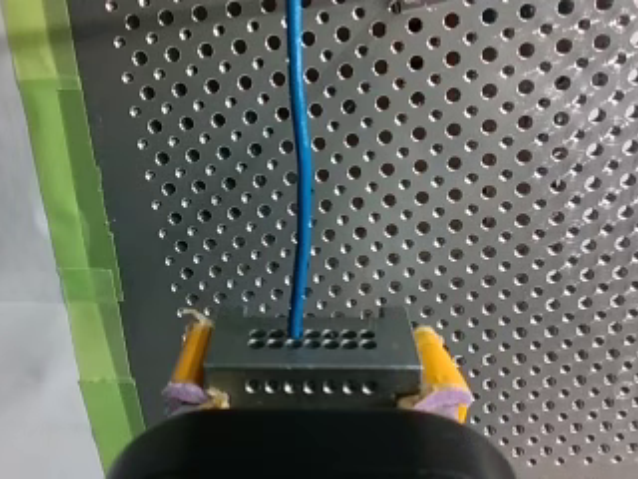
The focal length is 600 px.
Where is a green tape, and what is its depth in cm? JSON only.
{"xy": [110, 408], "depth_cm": 46.2}
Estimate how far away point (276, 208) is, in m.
0.386
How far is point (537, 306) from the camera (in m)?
0.395
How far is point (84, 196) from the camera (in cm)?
39.5
